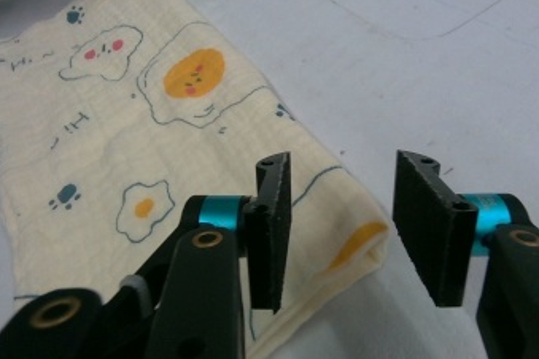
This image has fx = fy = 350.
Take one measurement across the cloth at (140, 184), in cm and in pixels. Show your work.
Physical span ~ 15.1 cm
Opposite edges: (15, 298), (262, 76)
Apparent span = sqrt((262 - 15)**2 + (298 - 76)**2) = 332 px
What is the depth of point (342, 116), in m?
0.162
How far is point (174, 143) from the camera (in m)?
0.176
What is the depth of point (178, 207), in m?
0.155
